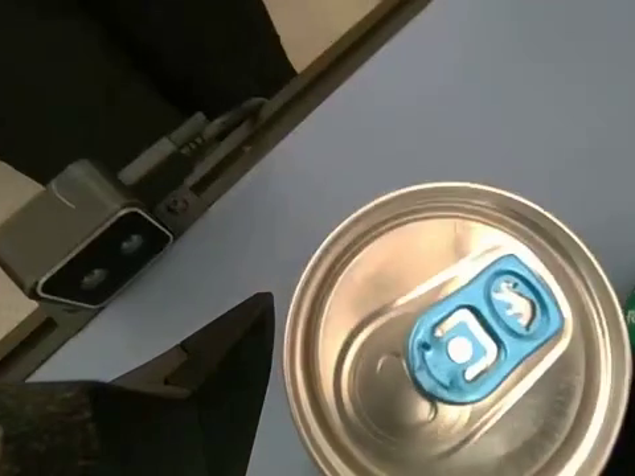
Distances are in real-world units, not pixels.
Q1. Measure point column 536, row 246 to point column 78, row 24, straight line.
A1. 448 mm

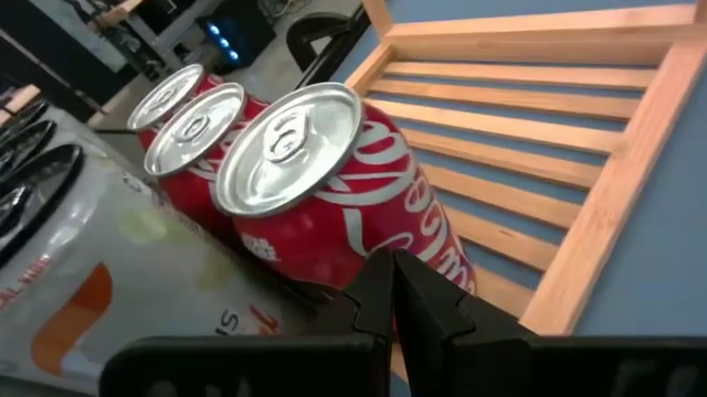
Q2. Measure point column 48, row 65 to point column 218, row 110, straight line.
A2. 3752 mm

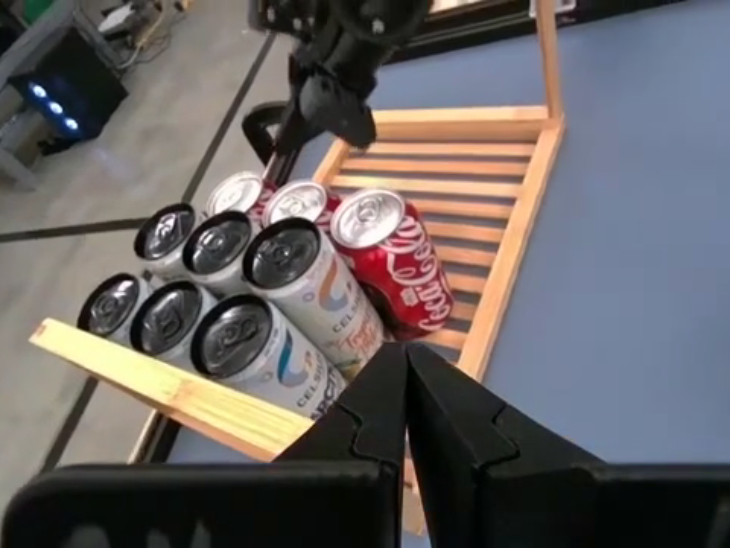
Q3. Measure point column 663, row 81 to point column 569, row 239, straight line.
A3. 209 mm

